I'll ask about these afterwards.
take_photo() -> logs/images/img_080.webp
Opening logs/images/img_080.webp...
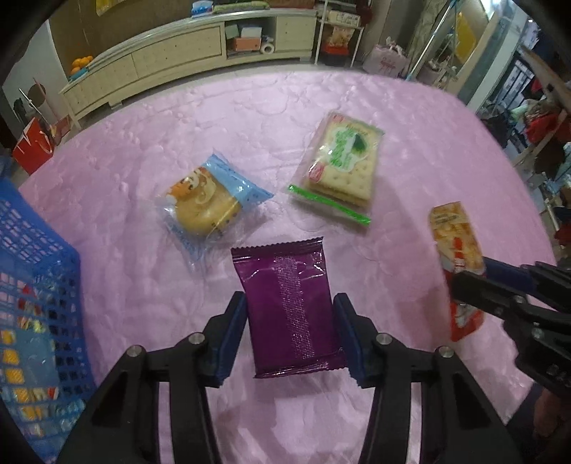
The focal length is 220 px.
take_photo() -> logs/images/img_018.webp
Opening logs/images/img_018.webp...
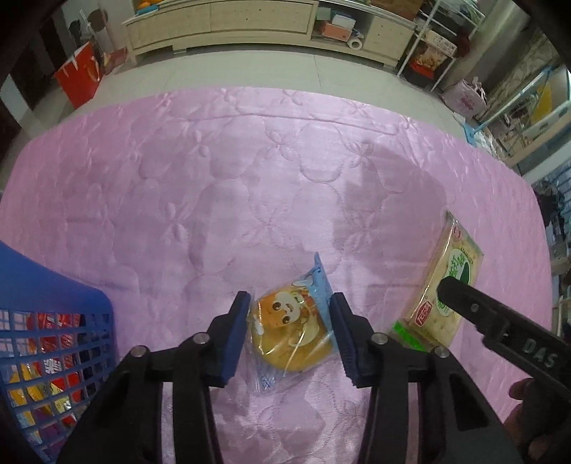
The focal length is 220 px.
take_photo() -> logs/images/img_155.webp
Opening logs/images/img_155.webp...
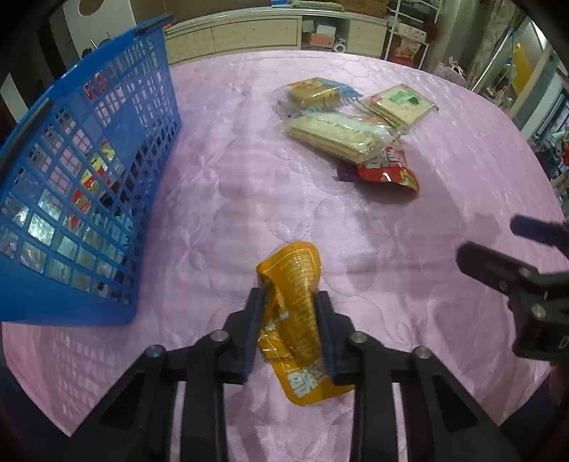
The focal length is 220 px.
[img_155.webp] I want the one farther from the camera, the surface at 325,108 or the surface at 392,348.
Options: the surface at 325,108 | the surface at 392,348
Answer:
the surface at 325,108
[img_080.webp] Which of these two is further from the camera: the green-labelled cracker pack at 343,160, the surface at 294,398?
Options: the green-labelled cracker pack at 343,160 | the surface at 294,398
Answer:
the green-labelled cracker pack at 343,160
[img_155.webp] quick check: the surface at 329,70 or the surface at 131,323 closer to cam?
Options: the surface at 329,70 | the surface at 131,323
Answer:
the surface at 131,323
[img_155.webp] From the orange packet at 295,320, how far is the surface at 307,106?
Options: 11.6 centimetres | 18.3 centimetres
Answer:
18.3 centimetres
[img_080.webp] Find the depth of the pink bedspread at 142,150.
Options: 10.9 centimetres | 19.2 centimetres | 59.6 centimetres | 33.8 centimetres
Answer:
19.2 centimetres
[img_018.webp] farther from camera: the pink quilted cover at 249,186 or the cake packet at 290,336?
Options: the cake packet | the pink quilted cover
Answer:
the pink quilted cover
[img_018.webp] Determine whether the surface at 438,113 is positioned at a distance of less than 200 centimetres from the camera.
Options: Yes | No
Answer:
Yes
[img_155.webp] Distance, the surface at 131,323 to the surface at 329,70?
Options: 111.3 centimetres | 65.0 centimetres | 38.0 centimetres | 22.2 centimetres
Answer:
38.0 centimetres
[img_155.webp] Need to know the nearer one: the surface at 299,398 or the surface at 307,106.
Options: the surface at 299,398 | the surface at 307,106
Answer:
the surface at 299,398
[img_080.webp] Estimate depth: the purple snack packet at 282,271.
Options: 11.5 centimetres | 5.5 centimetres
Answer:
11.5 centimetres
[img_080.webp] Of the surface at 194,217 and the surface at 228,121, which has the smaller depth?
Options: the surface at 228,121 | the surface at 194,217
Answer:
the surface at 194,217
